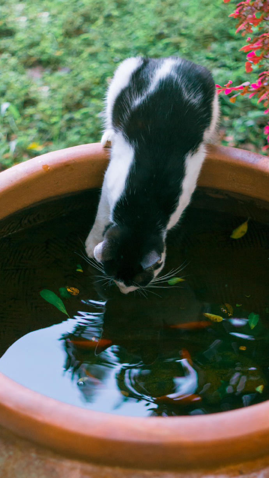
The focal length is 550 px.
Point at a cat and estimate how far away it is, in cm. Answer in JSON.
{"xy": [150, 161], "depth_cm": 74.3}
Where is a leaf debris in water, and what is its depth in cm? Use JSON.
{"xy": [53, 300], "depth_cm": 70.7}
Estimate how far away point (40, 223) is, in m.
0.757
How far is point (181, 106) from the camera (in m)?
0.795
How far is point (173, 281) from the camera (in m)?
0.764
